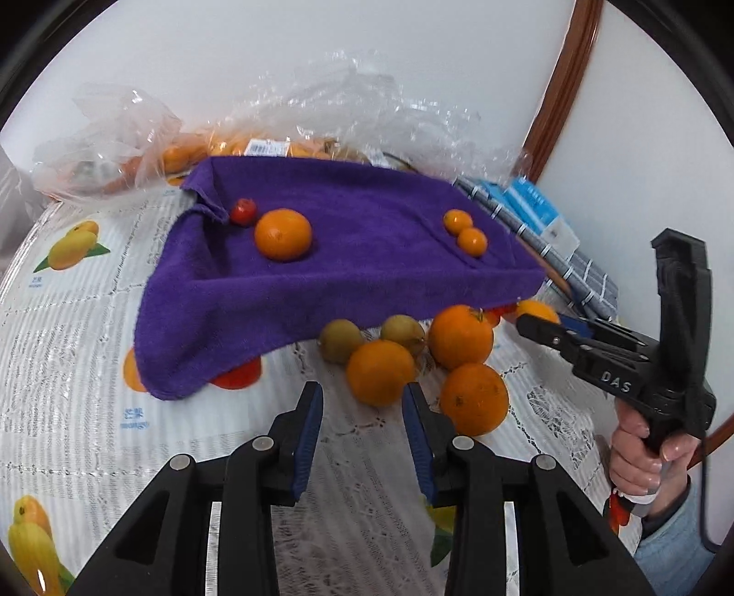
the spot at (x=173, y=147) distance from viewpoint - 243 millimeters
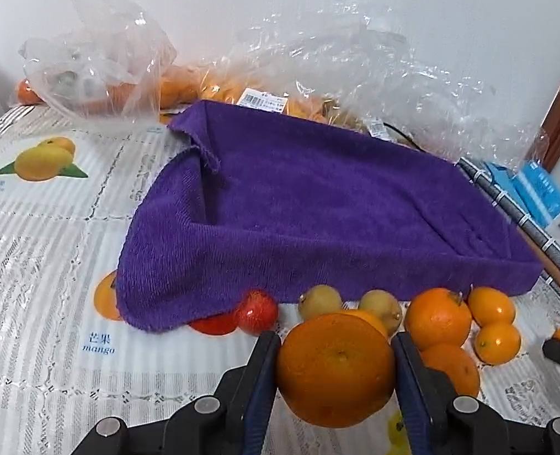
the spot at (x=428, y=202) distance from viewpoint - 354 millimeters
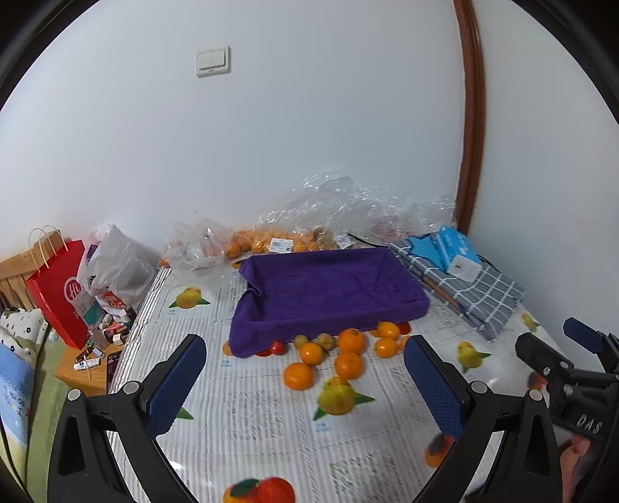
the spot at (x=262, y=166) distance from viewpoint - 576 millimeters
